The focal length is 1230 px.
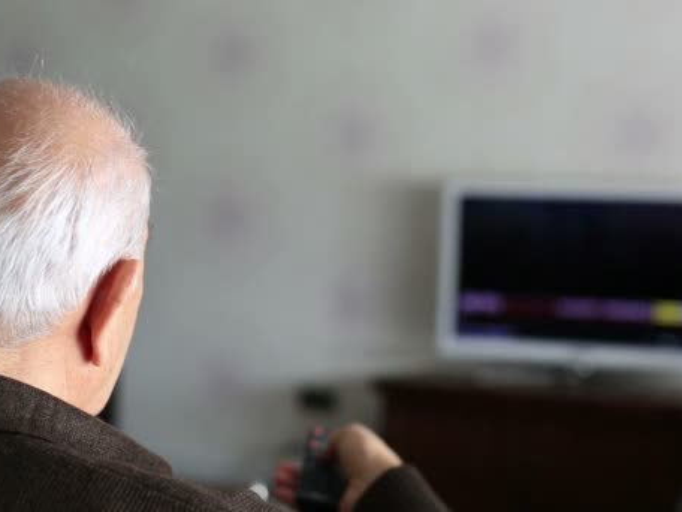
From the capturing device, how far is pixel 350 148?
398cm

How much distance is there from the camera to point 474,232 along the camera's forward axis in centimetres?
371

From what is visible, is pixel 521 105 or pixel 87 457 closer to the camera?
pixel 87 457

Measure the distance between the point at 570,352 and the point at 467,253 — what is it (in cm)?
42

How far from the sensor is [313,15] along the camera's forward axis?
13.2ft

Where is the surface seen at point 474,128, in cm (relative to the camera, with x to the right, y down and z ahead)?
(41, -40, 383)

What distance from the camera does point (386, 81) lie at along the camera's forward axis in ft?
12.9

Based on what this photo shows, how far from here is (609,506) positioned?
3365mm

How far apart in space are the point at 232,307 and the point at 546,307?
43.4 inches

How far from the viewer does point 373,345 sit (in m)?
3.99

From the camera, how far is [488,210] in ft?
12.1

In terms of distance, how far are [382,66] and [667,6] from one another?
889 mm

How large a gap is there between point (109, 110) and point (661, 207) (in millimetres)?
2666

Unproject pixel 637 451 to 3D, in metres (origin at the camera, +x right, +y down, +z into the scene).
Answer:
(0.80, 0.53, 3.35)

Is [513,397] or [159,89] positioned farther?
[159,89]

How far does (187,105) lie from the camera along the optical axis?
4185mm

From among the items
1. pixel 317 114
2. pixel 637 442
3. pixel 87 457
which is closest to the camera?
pixel 87 457

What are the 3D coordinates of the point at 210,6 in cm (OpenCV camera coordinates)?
(-44, -84, 416)

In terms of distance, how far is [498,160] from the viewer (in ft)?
12.5

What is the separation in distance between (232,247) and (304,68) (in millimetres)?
647

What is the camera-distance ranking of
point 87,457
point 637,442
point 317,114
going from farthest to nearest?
1. point 317,114
2. point 637,442
3. point 87,457

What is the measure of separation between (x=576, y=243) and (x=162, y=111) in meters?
1.51
